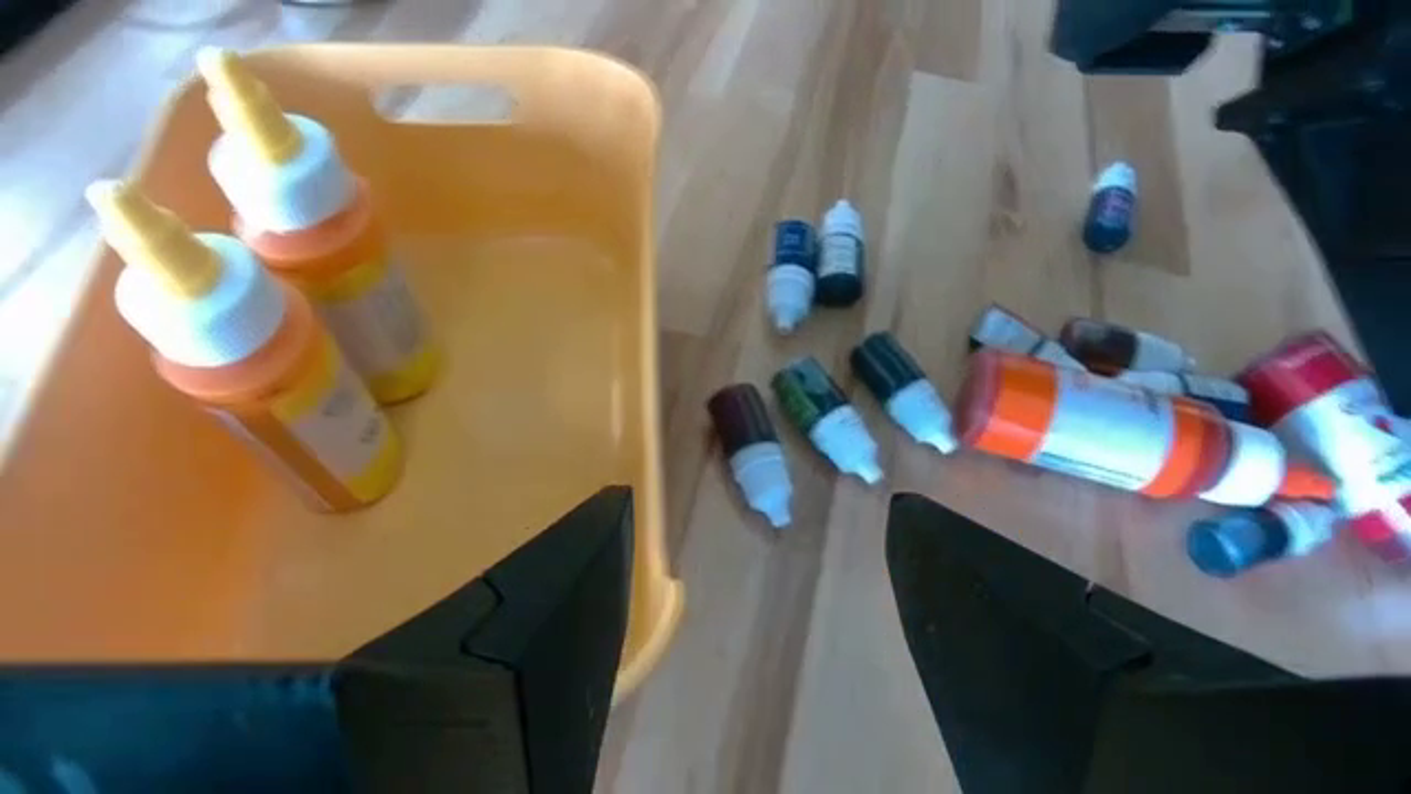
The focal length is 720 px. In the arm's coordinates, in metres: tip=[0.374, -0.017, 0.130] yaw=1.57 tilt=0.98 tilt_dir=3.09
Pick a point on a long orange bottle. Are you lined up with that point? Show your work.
Long orange bottle: pixel (1103, 431)
Going straight down, the gripper lands at: (715, 712)
Error right in the image ≈ 0.121 m
Error up in the image ≈ 0.077 m
Image right, in the arm's axes = (cos(yaw), sin(yaw)) = (cos(1.57), sin(1.57)) = (0.001, 1.000)
Image up, in the arm's axes = (-sin(yaw), cos(yaw)) = (-1.000, 0.001)
Move = error right × image right + error up × image up = 0.121 × (0.001, 1.000) + 0.077 × (-1.000, 0.001) = (-0.077, 0.121) m
Target = tip + move = (0.374, -0.017) + (-0.077, 0.121) = (0.297, 0.104) m
Distance to move = √((-0.077)² + 0.121²) = 0.143 m
Lined up (within 0.02 m)? 0.143 ≥ 0.02, so no
